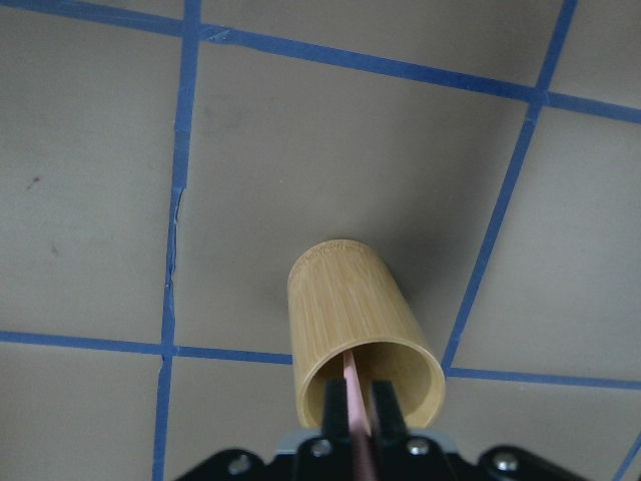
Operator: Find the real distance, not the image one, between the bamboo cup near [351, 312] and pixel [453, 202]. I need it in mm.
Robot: I'd say 140 millimeters.
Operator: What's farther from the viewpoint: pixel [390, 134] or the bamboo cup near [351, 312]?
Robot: Pixel [390, 134] is further.
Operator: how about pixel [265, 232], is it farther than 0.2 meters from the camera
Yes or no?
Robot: Yes
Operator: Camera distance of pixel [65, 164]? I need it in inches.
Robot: Depth: 12 inches.
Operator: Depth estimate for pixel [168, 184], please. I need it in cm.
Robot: About 32 centimeters from the camera.
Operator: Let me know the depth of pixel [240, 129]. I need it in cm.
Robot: It's 31 centimeters away.
